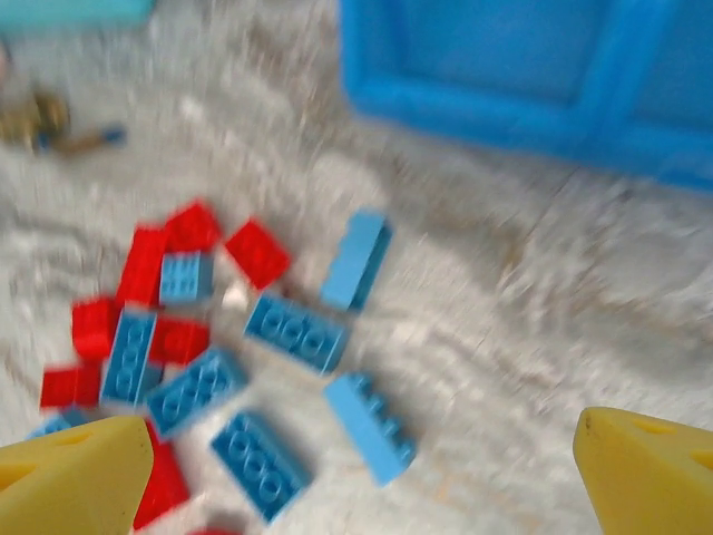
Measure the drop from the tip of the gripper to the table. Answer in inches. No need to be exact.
8 in.
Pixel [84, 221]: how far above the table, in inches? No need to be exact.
0 in.
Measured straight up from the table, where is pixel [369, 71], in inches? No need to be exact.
2 in.
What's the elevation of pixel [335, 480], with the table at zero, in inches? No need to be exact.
0 in.
